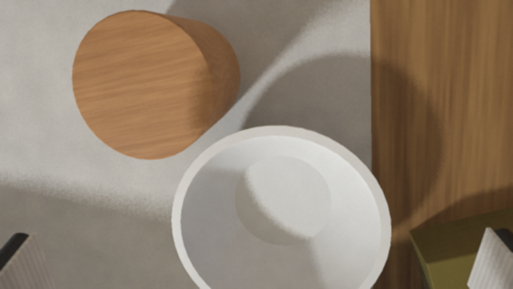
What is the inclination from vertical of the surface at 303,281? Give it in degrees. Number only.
31

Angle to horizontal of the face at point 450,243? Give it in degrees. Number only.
90

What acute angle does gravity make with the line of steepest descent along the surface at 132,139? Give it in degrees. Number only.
90

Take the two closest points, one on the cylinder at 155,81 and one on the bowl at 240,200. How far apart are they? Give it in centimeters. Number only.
0.5

